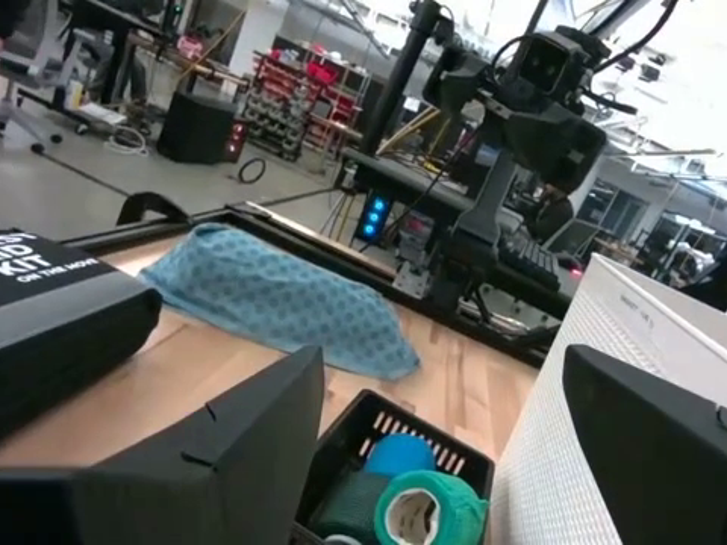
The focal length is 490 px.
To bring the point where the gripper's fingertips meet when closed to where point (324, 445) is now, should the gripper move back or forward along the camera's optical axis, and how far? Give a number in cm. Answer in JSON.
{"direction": "forward", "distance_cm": 20.3}

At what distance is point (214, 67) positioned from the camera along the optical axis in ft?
16.58

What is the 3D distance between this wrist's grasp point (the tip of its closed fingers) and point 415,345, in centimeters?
54.3

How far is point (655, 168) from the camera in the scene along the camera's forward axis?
4.54 meters

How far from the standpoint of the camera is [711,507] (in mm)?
60

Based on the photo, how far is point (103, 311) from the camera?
0.33m

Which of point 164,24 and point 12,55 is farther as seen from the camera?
point 164,24

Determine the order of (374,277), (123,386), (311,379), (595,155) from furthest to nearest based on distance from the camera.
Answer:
(374,277), (595,155), (123,386), (311,379)

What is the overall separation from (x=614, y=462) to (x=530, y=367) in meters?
0.70

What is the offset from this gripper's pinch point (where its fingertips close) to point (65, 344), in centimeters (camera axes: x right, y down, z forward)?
(-19.5, 2.3, 19.6)

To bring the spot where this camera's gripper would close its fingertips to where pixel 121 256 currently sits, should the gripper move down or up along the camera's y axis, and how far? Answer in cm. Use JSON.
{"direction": "up", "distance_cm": 3.7}

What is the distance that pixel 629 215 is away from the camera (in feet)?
15.59

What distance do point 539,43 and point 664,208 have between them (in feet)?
16.33

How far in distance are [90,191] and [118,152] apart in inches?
45.22

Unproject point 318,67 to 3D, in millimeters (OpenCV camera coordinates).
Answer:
(-458, -2147, 5203)

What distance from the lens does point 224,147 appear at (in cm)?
503.6

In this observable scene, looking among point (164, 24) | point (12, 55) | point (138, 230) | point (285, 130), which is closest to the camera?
point (138, 230)

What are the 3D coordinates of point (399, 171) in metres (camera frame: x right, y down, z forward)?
(0.089, -0.246, 1.203)

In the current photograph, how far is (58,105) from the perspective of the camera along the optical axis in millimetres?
4066

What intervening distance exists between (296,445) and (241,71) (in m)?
5.71

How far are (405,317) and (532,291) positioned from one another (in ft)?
1.59

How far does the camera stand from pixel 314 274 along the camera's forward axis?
20.58 inches

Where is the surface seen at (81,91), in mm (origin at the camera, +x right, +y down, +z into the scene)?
(-2270, -1461, 4150)

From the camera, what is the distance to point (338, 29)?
5.13m

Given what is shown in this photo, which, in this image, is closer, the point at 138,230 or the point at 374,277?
the point at 138,230

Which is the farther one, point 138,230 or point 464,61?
point 138,230

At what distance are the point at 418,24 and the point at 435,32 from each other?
55 mm
